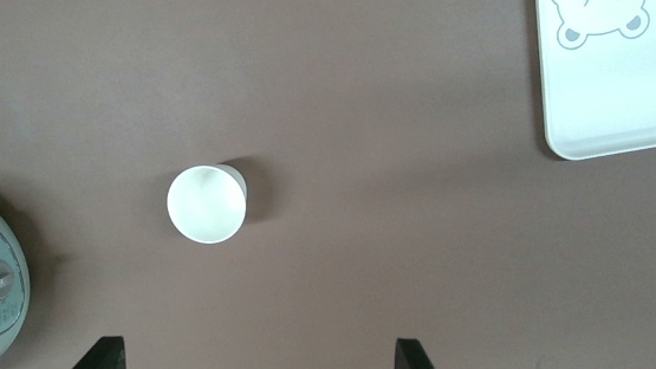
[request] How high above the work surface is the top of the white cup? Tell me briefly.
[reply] Its top is 3.6 inches up.
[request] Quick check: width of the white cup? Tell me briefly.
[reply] It's about 3.0 inches across.
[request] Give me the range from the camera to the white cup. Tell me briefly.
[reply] 17.5 inches or so.
